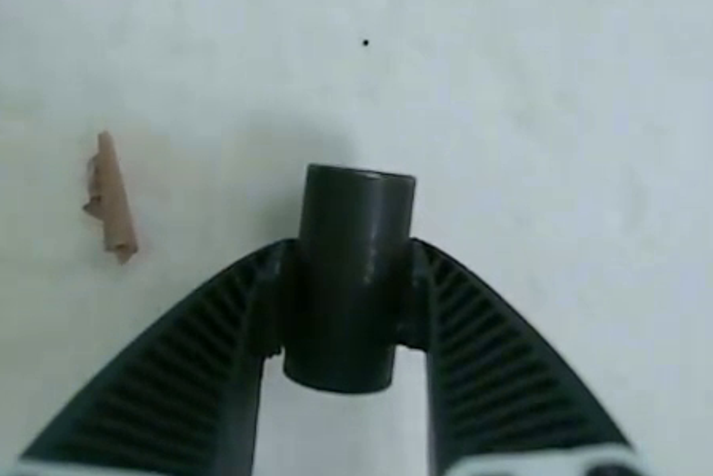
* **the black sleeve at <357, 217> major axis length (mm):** 36
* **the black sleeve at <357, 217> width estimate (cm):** 2
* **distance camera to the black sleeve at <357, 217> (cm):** 11
